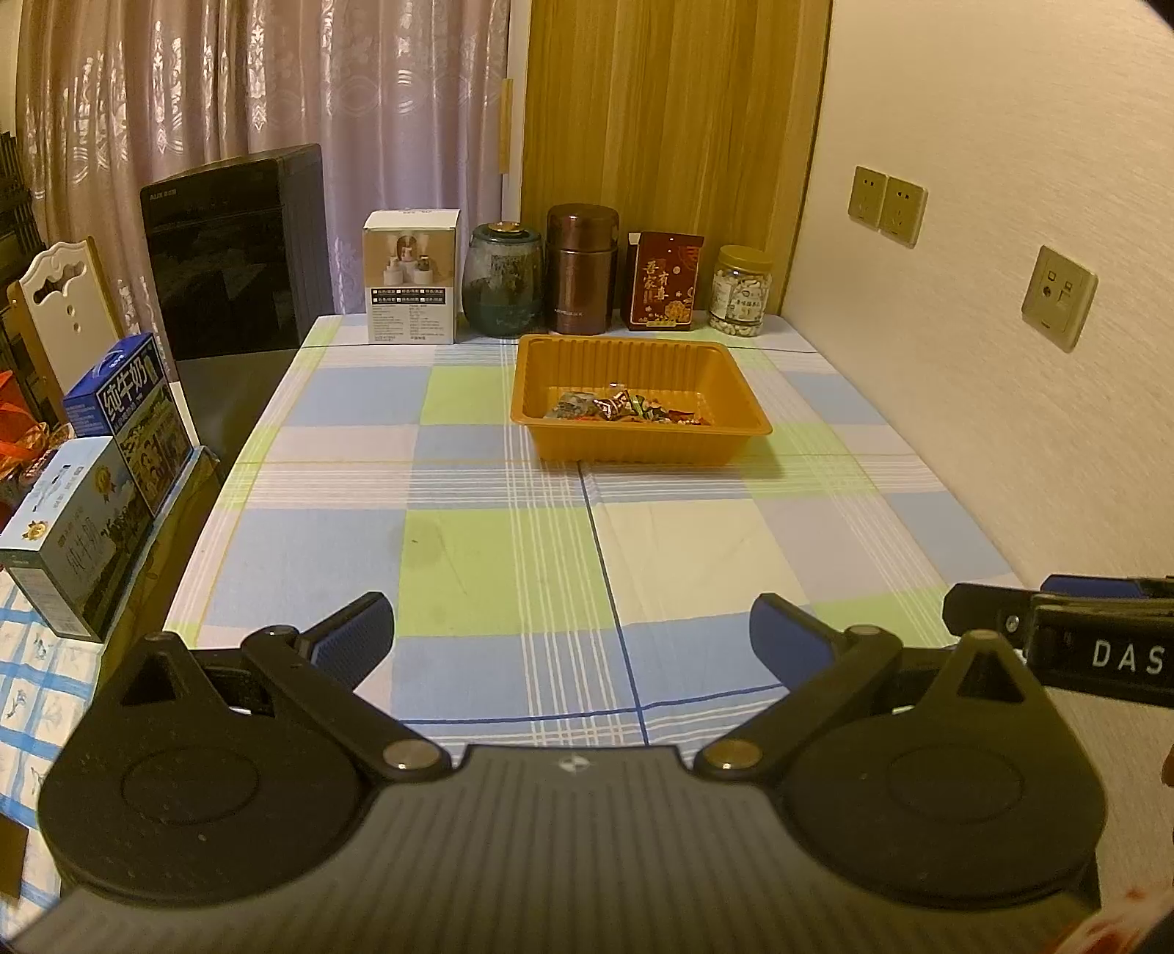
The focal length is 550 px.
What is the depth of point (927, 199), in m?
0.559
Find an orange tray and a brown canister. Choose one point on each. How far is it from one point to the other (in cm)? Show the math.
Orange tray: at (687, 376), depth ≈ 71.1 cm
Brown canister: at (580, 233), depth ≈ 75.5 cm
Gap in the image plane ≈ 26.1 cm
Depth gap = 75.5 − 71.1 = 4.4 cm
Total distance = √(gap in the image plane² + depth gap²) = √(26.1² + 4.4²) = 26.5 cm
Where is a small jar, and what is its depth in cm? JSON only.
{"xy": [743, 269], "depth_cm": 82.7}
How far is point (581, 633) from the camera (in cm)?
41.3
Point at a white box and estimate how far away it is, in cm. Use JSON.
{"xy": [409, 246], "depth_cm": 69.1}
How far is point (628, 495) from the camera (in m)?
0.549
